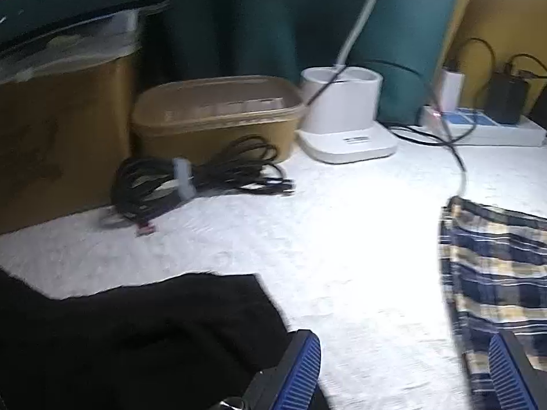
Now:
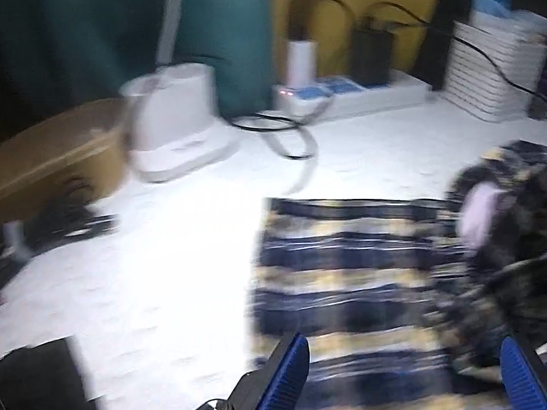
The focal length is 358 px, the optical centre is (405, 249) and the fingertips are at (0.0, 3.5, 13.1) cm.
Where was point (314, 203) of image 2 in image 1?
[485, 207]
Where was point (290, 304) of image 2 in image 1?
[480, 279]
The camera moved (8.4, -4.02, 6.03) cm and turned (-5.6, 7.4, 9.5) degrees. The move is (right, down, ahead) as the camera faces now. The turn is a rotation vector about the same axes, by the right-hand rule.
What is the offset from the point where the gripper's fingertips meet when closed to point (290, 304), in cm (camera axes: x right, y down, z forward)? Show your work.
In image 1: (480, 279)
Lens distortion: small
Corrected for the turn = (480, 279) rotated by (5.6, -7.4, -9.5) degrees = (434, 235)
Parallax in x = 434 - 290 = 144 px
Pixels from centre = 434 - 405 = 29 px
Depth = (focal length · move right - pixels from centre · move ahead) / parallax = (358 · 8.4 - 29 · 6.03) / 144 = (3007.2 - 174.87) / 144 = 2832.33 / 144 = 19.7 cm
Right of the camera ≈ -6.6 cm
Down from the camera ≈ 3.2 cm
From the fingertips = (right, down, depth) - fingertips = (-6.6, 3.2, 19.7) - (0.0, 3.5, 13.1) = (-6.6, -0.3, 6.6) cm
Would closing now pinch that exact spot? no
